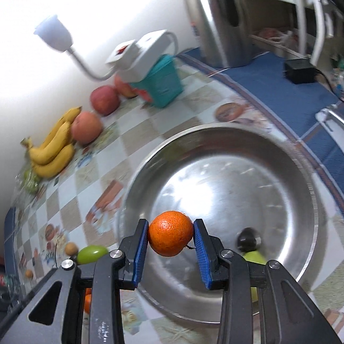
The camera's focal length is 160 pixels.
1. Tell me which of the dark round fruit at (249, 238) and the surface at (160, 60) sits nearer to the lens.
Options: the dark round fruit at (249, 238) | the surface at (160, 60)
the dark round fruit at (249, 238)
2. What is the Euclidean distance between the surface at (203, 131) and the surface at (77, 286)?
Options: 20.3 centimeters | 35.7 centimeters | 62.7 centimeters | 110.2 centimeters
20.3 centimeters
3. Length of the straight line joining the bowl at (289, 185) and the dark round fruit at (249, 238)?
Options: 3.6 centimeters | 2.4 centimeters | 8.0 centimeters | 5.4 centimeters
8.0 centimeters
